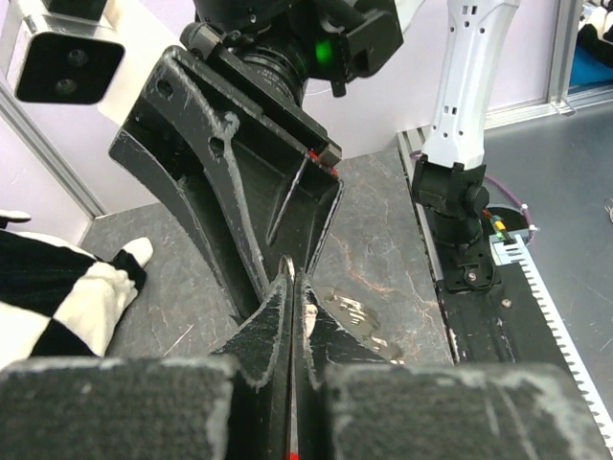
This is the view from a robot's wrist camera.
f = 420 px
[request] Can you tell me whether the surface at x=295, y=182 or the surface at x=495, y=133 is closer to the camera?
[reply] The surface at x=295, y=182.
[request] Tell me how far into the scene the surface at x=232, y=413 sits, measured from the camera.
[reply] Approx. 1.4 in.
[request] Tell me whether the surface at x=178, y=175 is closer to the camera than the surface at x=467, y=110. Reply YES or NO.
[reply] YES.
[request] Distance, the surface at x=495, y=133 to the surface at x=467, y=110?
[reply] Approx. 13.4 in.
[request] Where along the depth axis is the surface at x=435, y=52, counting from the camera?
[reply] Approx. 28.8 in.
